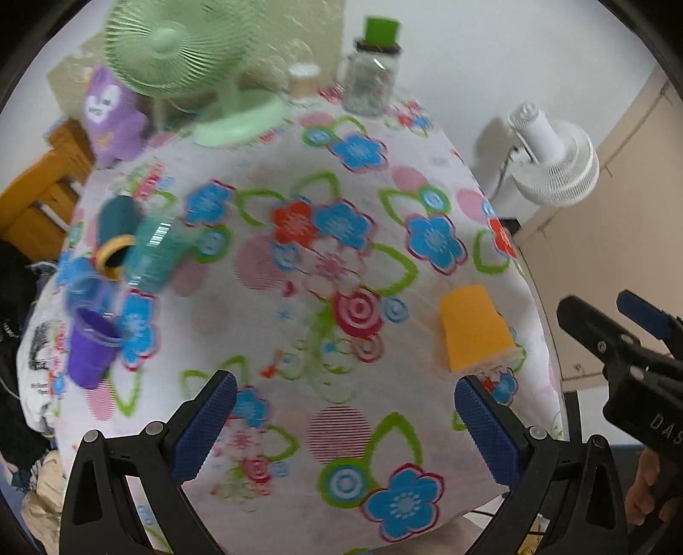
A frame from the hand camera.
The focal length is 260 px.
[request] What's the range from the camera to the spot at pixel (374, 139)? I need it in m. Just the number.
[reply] 0.356
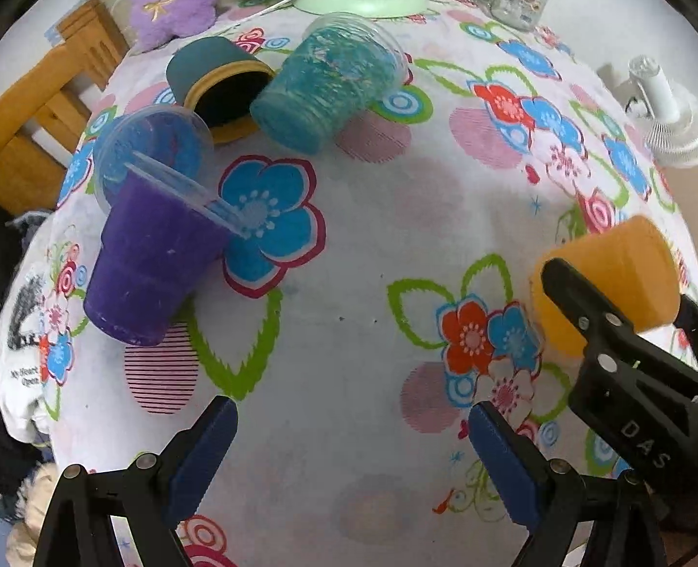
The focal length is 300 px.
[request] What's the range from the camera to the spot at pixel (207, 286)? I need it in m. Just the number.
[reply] 0.159
